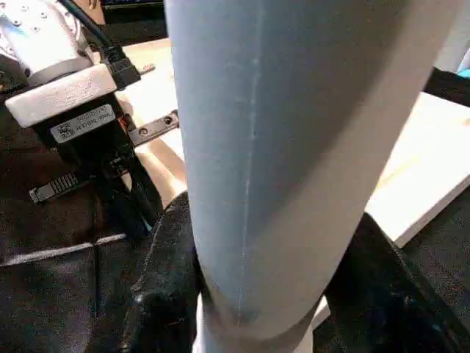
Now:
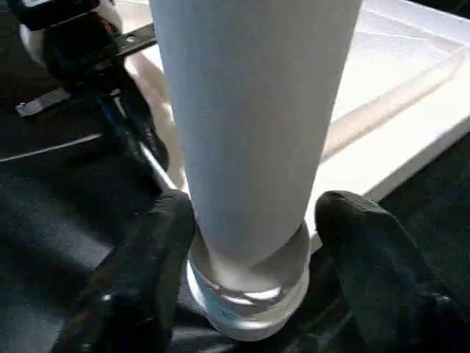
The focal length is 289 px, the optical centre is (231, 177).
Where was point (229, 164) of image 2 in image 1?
moved
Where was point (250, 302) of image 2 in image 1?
out of view
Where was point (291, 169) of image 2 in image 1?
moved
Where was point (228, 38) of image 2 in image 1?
moved
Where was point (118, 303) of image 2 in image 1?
on the gripper
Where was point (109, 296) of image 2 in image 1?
on the gripper
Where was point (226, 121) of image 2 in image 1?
moved
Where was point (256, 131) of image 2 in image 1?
moved
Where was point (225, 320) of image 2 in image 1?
out of view
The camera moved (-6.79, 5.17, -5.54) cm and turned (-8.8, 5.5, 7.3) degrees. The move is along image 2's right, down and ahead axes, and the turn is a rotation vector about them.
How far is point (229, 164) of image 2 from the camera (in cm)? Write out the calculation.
In image 1: it moved, so can't triangulate
Depth ≈ 6.9 cm
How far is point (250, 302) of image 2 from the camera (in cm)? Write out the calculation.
In image 1: out of view, so can't triangulate
Depth ≈ 10.9 cm
